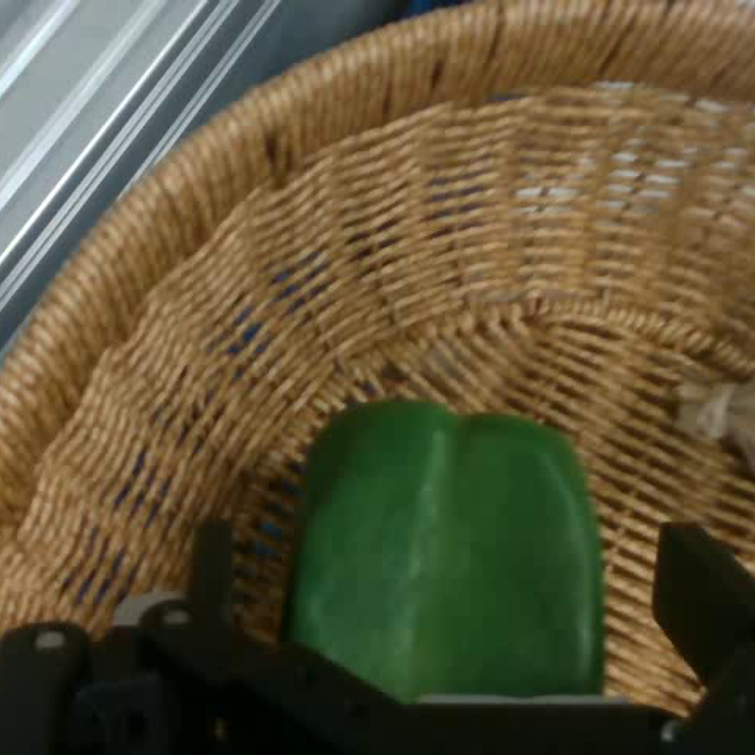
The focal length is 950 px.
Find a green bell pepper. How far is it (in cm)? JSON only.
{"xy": [447, 543], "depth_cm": 17.6}
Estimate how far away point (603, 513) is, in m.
0.240
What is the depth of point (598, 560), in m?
0.177
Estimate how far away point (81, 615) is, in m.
0.210
